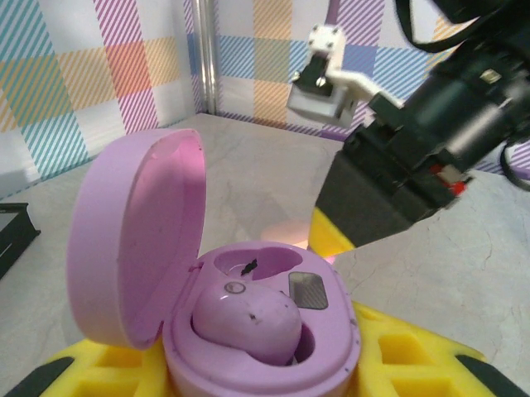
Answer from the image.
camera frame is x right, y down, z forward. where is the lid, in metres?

[-0.026, 0.007, 0.068]

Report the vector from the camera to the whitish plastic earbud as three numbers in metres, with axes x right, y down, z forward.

[-0.002, 0.021, 0.057]

